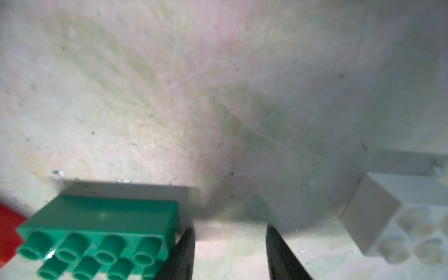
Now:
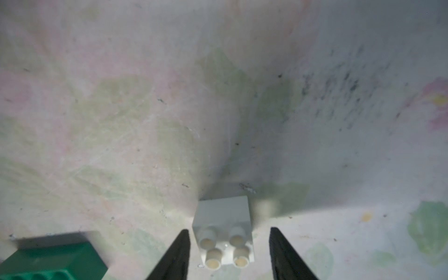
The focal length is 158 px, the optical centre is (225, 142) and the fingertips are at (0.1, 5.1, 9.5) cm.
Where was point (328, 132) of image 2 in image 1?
out of view
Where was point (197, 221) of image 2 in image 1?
[398, 199]
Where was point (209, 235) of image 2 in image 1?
[425, 220]
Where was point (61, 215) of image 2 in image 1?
[155, 156]
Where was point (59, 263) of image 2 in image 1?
[147, 225]
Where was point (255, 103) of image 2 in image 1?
out of view
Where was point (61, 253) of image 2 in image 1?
[141, 211]
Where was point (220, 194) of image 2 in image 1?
[398, 169]
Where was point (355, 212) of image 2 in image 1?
out of view
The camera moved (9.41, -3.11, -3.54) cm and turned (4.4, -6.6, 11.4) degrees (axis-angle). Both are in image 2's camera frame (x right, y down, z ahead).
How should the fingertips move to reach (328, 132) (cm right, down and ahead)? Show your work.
Same point in image 1: out of view, so can't triangulate
Depth ≈ 8.3 cm
Right of the camera = (x − centre x) × depth / focal length = (328 − 225) × 8.3 / 158 = 5.4 cm
Down from the camera = (y − centre y) × depth / focal length = (132 − 142) × 8.3 / 158 = -0.5 cm
From the fingertips = (right, down, depth) − fingertips = (5.4, -0.5, 8.3) − (0.1, 5.1, 9.5) = (5.3, -5.6, -1.2) cm
Between the fingers? no
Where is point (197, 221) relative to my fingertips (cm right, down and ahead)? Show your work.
Same point in image 1: (398, 199)
Lens distortion: small
Corrected for the turn = (398, 199) rotated by (-4.4, 6.6, -11.4) degrees = (461, 179)
Parallax in x = 461 − 197 = 264 px
Pixels from centre = 461 − 225 = 236 px
Depth = (focal length × move right − pixels from centre × move ahead) / parallax = (158 × 9.41 − 236 × (-3.54)) / 264 = (1486.78 − (-835.44)) / 264 = 2322.22 / 264 = 8.8 cm
Right of the camera ≈ -1.5 cm
Down from the camera ≈ 4.1 cm
From the fingertips = (right, down, depth) − fingertips = (-1.5, 4.1, 8.8) − (0.1, 5.1, 9.5) = (-1.6, -1.0, -0.7) cm
Between the fingers? maybe
